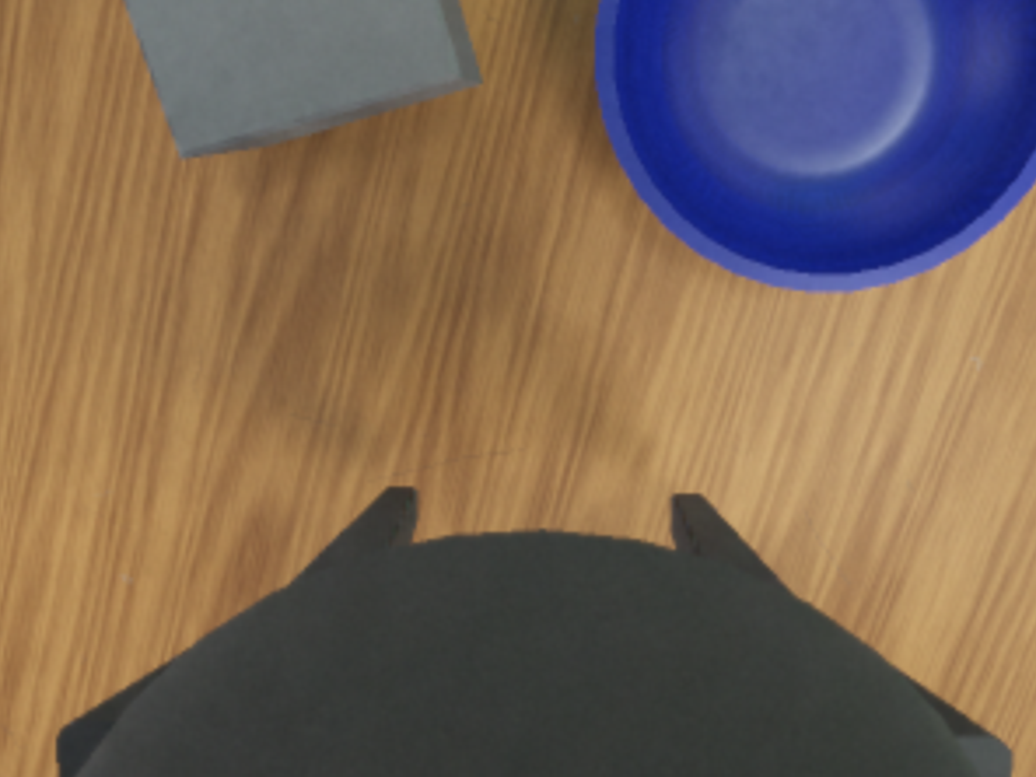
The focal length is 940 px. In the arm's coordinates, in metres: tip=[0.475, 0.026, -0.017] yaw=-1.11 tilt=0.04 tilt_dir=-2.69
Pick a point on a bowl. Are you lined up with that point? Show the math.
Bowl: pixel (841, 36)
Going straight down, the gripper lands at: (545, 476)
Gap right in the picture ≈ 0.050 m
Gap up in the picture ≈ 0.085 m
Picture right, in the arm's axes = (cos(yaw), sin(yaw)) = (cos(-1.11), sin(-1.11)) = (0.445, -0.896)
Picture up, in the arm's axes = (-sin(yaw), cos(yaw)) = (0.896, 0.445)
Move = gap right × picture right + gap up × picture up = 0.050 × (0.445, -0.896) + 0.085 × (0.896, 0.445) = (0.098, -0.007) m
Goal = tip + move = (0.475, 0.026) + (0.098, -0.007) = (0.573, 0.019) m
Distance to move = √(0.098² + (-0.007)²) = 0.098 m
Lined up (within 0.02 m)? 0.098 ≥ 0.02, so no
